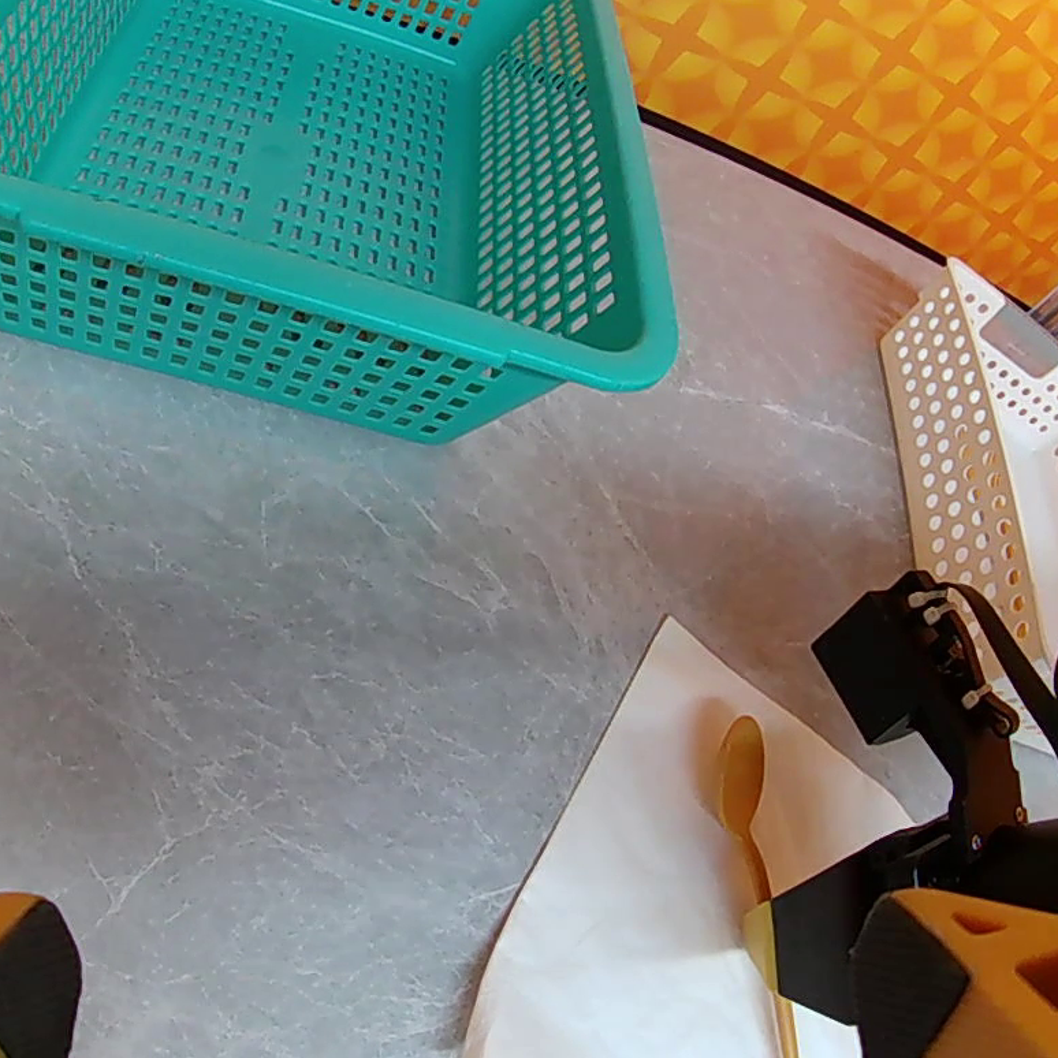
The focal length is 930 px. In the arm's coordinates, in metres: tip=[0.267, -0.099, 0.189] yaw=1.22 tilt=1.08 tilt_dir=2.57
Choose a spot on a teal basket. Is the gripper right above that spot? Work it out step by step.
Teal basket: pixel (280, 116)
Where the gripper would land: (160, 955)
Offset right in the image ≈ 0.007 m
Offset up in the image ≈ 0.373 m
Image right, in the arm's axes = (cos(yaw), sin(yaw)) = (cos(1.22), sin(1.22)) = (0.344, 0.939)
Image up, in the arm's axes = (-sin(yaw), cos(yaw)) = (-0.939, 0.344)
Move = offset right * image right + offset up * image up = 0.007 * (0.344, 0.939) + 0.373 * (-0.939, 0.344) = (-0.348, 0.135) m
Target = tip + move = (0.267, -0.099) + (-0.348, 0.135) = (-0.081, 0.036) m
Length of the move = sqrt((-0.348)^2 + 0.135^2) = 0.373 m
Lined up (within 0.02 m)? 0.373 >= 0.02, so no
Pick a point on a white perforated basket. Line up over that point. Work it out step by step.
White perforated basket: pixel (1010, 481)
Where the gripper would land: (160, 955)
Offset right in the image ≈ 0.368 m
Offset up in the image ≈ 0.197 m
Image right, in the arm's axes = (cos(yaw), sin(yaw)) = (cos(1.22), sin(1.22)) = (0.344, 0.939)
Image up, in the arm's axes = (-sin(yaw), cos(yaw)) = (-0.939, 0.344)
Move = offset right * image right + offset up * image up = 0.368 * (0.344, 0.939) + 0.197 * (-0.939, 0.344) = (-0.058, 0.413) m
Target = tip + move = (0.267, -0.099) + (-0.058, 0.413) = (0.209, 0.314) m
Length of the move = sqrt((-0.058)^2 + 0.413^2) = 0.417 m
Lined up to begin with (within 0.02 m)? 0.417 >= 0.02, so no
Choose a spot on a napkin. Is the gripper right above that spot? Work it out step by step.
Napkin: pixel (621, 1016)
Where the gripper would land: (160, 955)
Offset right in the image ≈ 0.153 m
Offset up in the image ≈ -0.021 m
Image right, in the arm's axes = (cos(yaw), sin(yaw)) = (cos(1.22), sin(1.22)) = (0.344, 0.939)
Image up, in the arm's axes = (-sin(yaw), cos(yaw)) = (-0.939, 0.344)
Move = offset right * image right + offset up * image up = 0.153 * (0.344, 0.939) + (-0.021) * (-0.939, 0.344) = (0.072, 0.136) m
Target = tip + move = (0.267, -0.099) + (0.072, 0.136) = (0.339, 0.037) m
Length of the move = sqrt(0.072^2 + 0.136^2) = 0.154 m
Lined up (within 0.02 m)? 0.154 >= 0.02, so no
